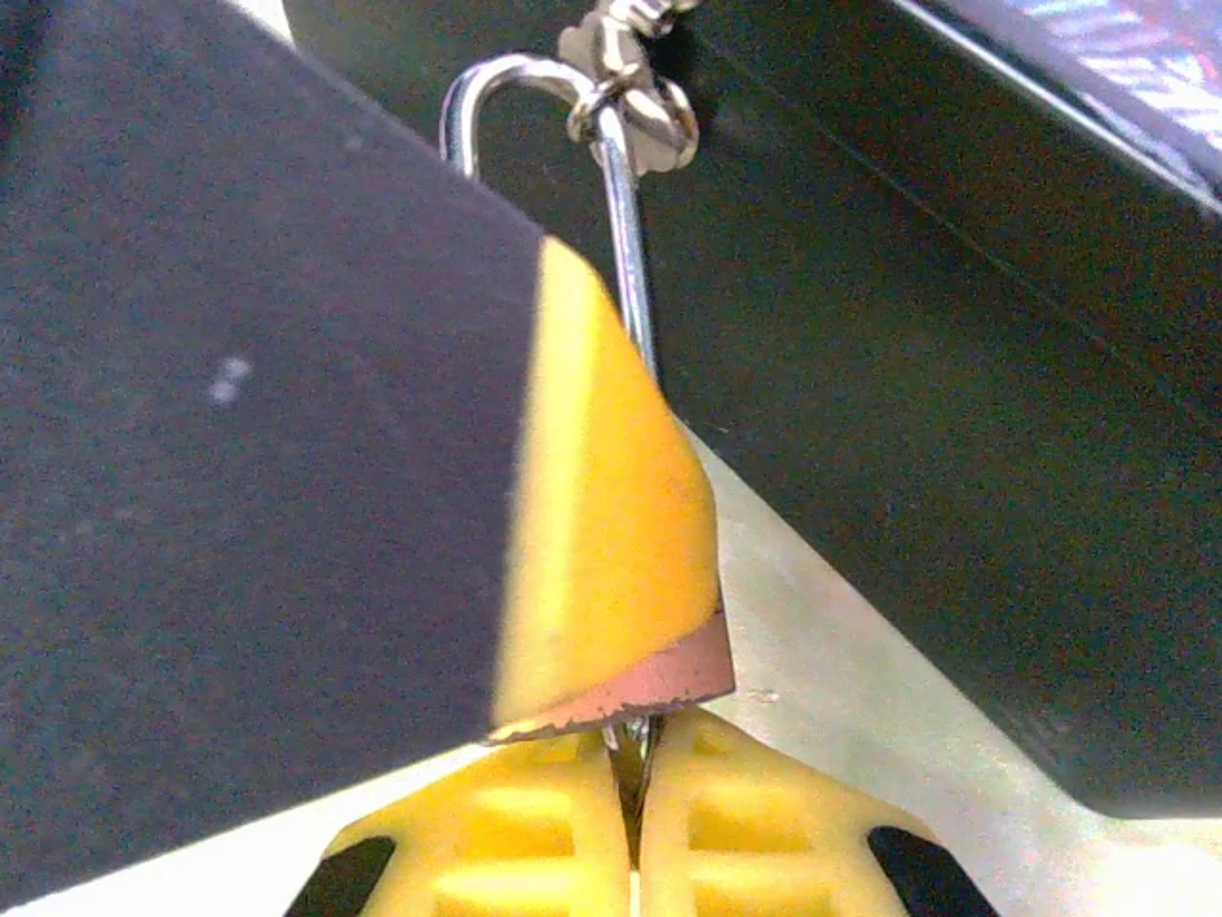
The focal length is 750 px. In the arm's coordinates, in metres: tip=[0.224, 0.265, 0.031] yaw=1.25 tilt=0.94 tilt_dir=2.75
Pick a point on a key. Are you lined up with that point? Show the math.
Key: pixel (625, 742)
Going straight down, the gripper lands at: (630, 751)
Gap right in the picture ≈ -0.002 m
Gap up in the picture ≈ -0.001 m
Picture right, in the arm's axes = (cos(yaw), sin(yaw)) = (cos(1.25), sin(1.25)) = (0.315, 0.949)
Picture up, in the arm's axes = (-sin(yaw), cos(yaw)) = (-0.949, 0.315)
Move = gap right × picture right + gap up × picture up = -0.002 × (0.315, 0.949) + (-0.001) × (-0.949, 0.315) = (0.000, -0.002) m
Goal = tip + move = (0.224, 0.265) + (0.000, -0.002) = (0.224, 0.263) m
Length of the move = √(0.000² + (-0.002)²) = 0.002 m
Lined up (within 0.02 m)? 0.002 < 0.02, so yes
